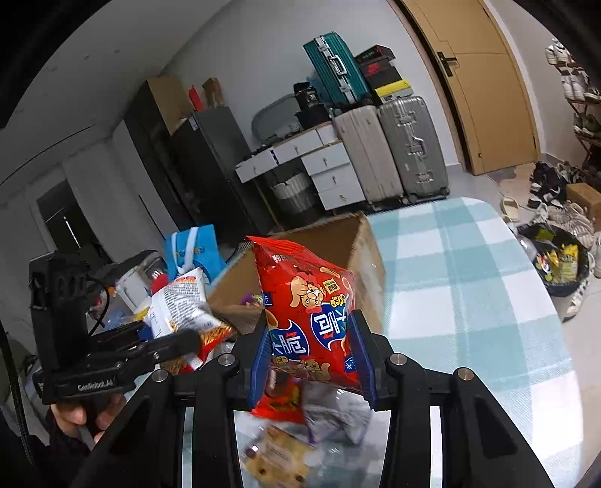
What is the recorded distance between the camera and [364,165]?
66.53 inches

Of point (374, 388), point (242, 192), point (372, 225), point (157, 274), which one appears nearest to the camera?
point (374, 388)

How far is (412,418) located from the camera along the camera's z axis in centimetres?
4.9

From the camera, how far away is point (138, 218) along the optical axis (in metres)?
2.79

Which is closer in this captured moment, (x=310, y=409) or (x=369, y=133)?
(x=310, y=409)

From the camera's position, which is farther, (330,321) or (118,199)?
(118,199)

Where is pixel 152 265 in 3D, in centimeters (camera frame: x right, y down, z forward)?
(-134.8, 5.8, 161.7)

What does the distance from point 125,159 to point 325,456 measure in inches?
154.93

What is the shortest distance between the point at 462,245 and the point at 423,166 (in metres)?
1.48

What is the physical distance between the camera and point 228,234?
2475 millimetres

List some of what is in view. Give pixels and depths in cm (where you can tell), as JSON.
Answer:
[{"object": "black bin", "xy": [559, 258]}, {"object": "teal checked tablecloth", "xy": [469, 282], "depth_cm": 25.4}, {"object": "cardboard box", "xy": [370, 262], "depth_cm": 25.8}, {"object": "red snack bag", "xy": [304, 311], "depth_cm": 9.7}]

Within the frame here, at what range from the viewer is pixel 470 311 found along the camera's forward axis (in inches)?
8.63

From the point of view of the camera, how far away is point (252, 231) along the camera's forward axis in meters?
2.30

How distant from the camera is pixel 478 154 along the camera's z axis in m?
1.48

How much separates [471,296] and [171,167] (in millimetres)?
2942

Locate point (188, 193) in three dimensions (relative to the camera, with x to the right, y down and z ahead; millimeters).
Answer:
(-1441, -771, 2339)

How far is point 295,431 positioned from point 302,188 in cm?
204.4

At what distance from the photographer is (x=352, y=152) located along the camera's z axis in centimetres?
165.2
